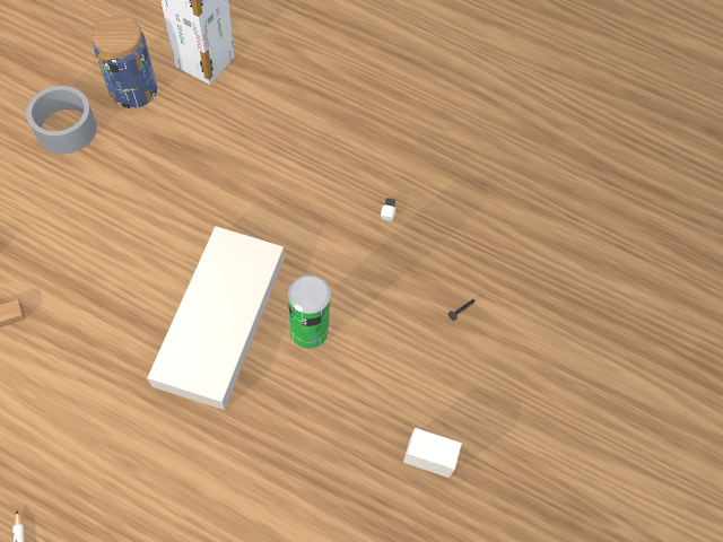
[INFO] depth to the jar seen at (124, 61) (inches): 46.4
[INFO] the can seen at (308, 311) depth (inches): 39.6
[INFO] measured depth of the spot at pixel (302, 408) (inches): 42.8
[INFO] distance camera to the box seen at (217, 318) (inches): 43.1
